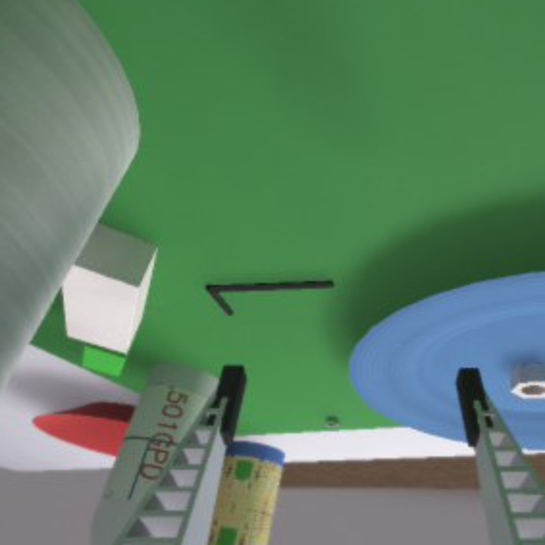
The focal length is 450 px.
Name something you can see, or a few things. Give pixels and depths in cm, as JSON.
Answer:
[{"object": "hex key", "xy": [262, 287], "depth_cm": 20.0}, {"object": "bottle", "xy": [147, 447], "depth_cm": 26.9}, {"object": "block", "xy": [108, 287], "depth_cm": 19.0}, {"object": "nut", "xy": [532, 376], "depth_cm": 19.1}]

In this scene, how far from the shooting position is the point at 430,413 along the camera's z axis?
0.253 meters

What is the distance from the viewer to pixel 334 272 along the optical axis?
18.3cm

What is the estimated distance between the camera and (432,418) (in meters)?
0.258

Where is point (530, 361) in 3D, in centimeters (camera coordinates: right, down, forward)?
(12.6, 4.3, 19.3)

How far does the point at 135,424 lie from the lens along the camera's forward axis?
0.282m

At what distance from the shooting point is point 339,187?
0.147 meters

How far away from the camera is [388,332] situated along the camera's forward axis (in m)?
0.183

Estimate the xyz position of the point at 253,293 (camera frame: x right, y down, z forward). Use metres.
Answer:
(-0.007, 0.011, 0.210)

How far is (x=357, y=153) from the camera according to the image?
0.134 m

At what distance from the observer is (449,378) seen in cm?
22.6
